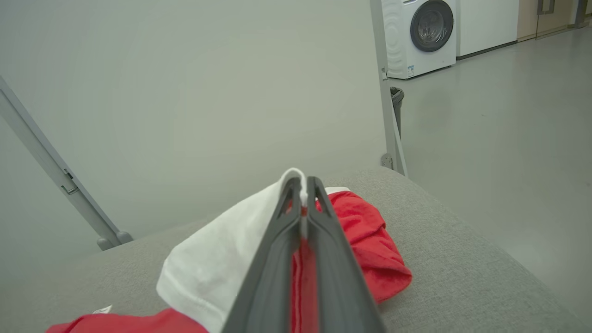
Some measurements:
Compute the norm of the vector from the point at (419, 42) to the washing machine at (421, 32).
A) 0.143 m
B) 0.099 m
B
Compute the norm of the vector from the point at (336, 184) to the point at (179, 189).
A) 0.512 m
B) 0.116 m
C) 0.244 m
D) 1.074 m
A
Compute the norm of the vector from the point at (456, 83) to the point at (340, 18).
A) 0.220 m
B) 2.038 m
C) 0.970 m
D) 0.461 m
B
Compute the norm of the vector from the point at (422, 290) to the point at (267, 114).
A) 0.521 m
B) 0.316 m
A
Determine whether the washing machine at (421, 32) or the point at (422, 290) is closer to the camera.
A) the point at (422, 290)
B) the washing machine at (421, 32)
A
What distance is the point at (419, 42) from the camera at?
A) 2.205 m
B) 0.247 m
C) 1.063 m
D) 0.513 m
A
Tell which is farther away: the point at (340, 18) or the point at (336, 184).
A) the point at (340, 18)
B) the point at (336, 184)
A
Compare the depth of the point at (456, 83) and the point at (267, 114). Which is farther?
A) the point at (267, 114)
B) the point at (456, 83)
B
